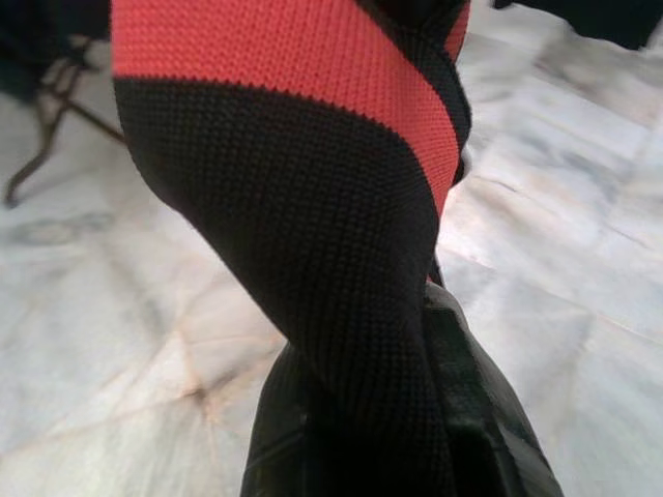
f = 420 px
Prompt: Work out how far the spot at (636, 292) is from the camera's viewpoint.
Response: About 79 cm

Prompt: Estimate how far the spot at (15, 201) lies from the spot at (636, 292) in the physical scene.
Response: About 137 cm

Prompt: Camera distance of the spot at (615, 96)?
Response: About 98 cm

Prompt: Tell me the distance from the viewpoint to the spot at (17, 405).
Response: About 80 cm

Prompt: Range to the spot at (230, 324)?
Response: About 83 cm

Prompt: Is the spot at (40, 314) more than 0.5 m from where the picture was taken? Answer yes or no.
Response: Yes

